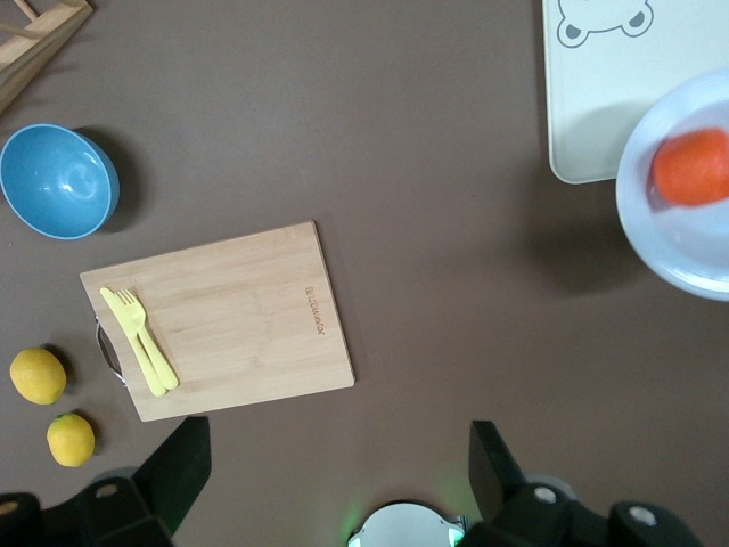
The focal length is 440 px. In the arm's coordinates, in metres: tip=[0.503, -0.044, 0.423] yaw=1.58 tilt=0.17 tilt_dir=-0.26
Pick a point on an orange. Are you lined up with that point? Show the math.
Orange: pixel (691, 165)
Going straight down, the gripper lands at: (374, 244)
Gap right in the image ≈ 0.312 m
Gap up in the image ≈ 0.095 m
Image right, in the arm's axes = (cos(yaw), sin(yaw)) = (cos(1.58), sin(1.58)) = (-0.009, 1.000)
Image up, in the arm's axes = (-sin(yaw), cos(yaw)) = (-1.000, -0.009)
Move = gap right × image right + gap up × image up = 0.312 × (-0.009, 1.000) + 0.095 × (-1.000, -0.009) = (-0.098, 0.311) m
New position = tip + move = (0.503, -0.044) + (-0.098, 0.311) = (0.405, 0.267) m
Distance to move = √((-0.098)² + 0.311²) = 0.326 m
Lined up (within 0.02 m)? 0.326 ≥ 0.02, so no
